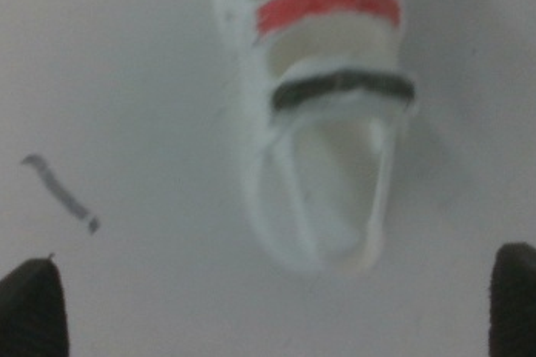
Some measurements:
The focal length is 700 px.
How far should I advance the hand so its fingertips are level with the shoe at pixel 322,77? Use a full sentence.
Looking down the gripper's axis, the fingertips are behind the shoe at pixel 322,77 by 81 mm.

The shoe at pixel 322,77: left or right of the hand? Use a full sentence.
Aligning the TCP with the shoe at pixel 322,77 requires a shift to the right.

